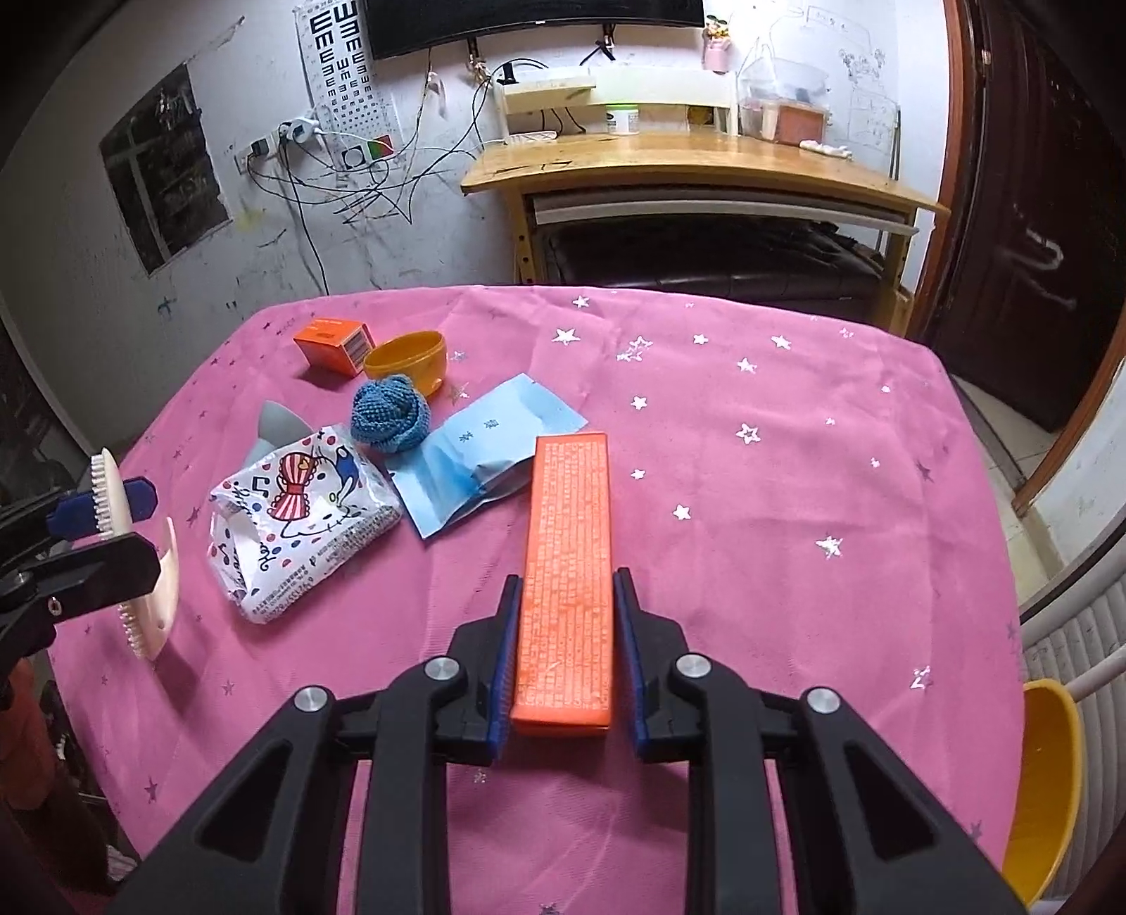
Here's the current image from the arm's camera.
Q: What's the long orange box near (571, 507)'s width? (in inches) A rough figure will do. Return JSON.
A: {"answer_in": 1}
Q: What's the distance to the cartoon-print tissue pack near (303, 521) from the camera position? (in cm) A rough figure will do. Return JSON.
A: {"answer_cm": 14}
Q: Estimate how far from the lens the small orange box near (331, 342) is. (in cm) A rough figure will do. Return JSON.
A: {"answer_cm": 21}
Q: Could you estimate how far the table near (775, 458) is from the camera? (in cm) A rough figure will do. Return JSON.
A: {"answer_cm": 15}
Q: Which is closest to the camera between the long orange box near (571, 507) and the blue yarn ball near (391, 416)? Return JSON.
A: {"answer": "long orange box"}
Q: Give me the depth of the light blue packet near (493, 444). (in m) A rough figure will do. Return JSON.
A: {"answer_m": 0.15}
